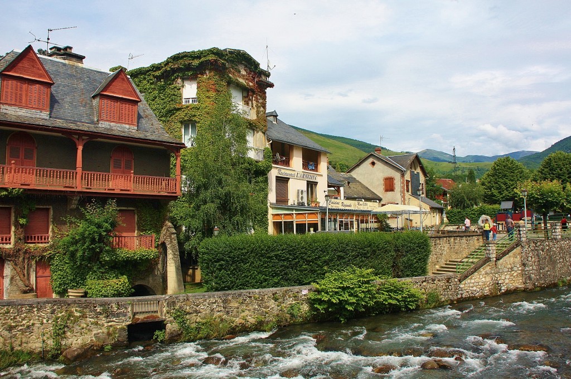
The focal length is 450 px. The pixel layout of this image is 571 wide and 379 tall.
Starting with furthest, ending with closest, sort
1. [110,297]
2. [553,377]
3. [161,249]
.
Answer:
1. [161,249]
2. [110,297]
3. [553,377]

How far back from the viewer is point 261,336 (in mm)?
17844

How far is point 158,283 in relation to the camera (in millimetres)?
21828

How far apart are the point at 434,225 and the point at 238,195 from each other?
91.1 feet

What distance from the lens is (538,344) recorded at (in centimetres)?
1642

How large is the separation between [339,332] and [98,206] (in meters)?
11.7

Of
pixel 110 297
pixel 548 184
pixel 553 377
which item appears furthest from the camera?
pixel 548 184

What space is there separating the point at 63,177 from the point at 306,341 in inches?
479

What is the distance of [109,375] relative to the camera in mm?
13953

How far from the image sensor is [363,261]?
75.7 ft

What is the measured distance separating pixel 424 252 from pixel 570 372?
12.6 metres

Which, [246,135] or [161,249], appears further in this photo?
[246,135]

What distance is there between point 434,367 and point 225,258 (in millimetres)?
9563

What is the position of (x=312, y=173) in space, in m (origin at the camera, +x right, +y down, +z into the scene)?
(2.10, -1.23, 35.31)

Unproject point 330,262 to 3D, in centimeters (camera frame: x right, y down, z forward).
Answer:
(220, 354, 2197)

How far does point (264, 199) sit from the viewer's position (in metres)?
29.5

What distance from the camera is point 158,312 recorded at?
17.3 metres

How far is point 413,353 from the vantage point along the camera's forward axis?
15625mm

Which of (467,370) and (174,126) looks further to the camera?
(174,126)

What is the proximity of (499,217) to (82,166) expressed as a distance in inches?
1611

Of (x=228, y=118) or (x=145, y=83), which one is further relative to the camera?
(x=145, y=83)

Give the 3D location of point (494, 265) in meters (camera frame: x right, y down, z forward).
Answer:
(12.65, 4.57, 27.48)

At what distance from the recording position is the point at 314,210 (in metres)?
30.5
